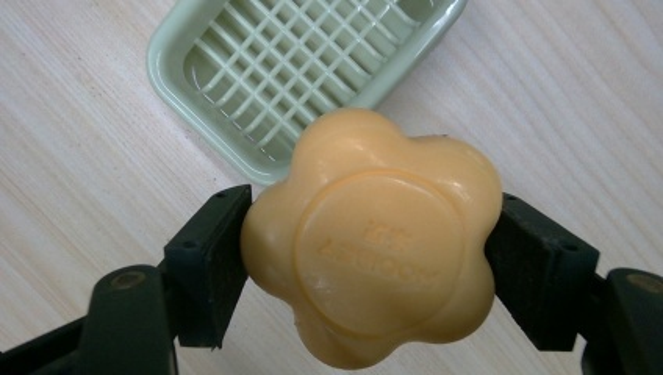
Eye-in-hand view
The actual distance between the pale green soap dish @ (302, 74) and the spot at (452, 247) is close to 0.110 m.
Between the orange flower-shaped soap @ (374, 242) and the pale green soap dish @ (302, 74), the one that comes first in depth is the orange flower-shaped soap.
Comparing how far the spot at (113, 38) and the spot at (405, 211) are from the camera, the nearer is the spot at (405, 211).
